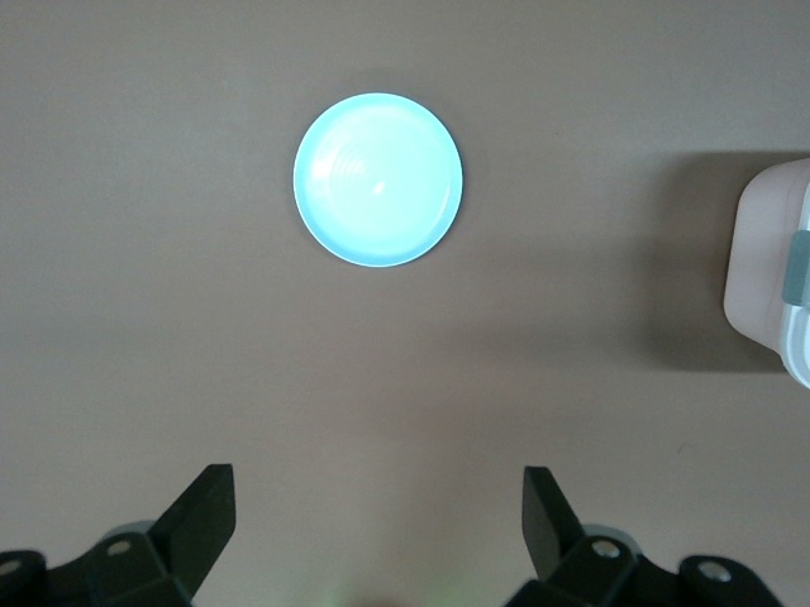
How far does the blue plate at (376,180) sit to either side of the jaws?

2.7 centimetres to the left.

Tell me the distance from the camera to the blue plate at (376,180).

54.8 centimetres.

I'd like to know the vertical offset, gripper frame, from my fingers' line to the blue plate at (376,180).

17.2 centimetres up.

